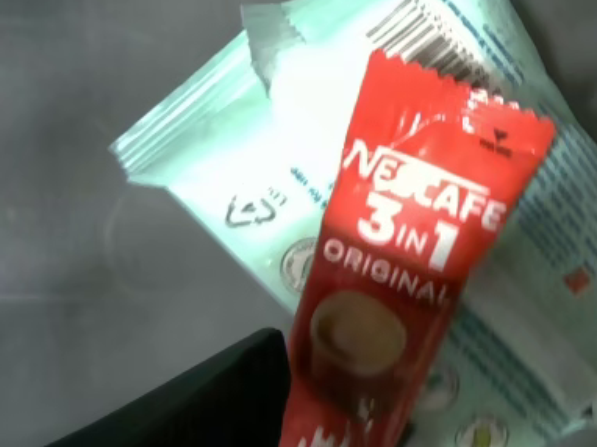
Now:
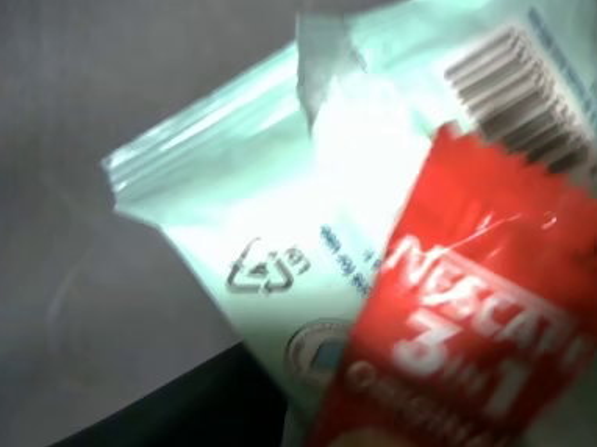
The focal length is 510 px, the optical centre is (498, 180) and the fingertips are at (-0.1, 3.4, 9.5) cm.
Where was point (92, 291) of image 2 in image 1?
[132, 227]
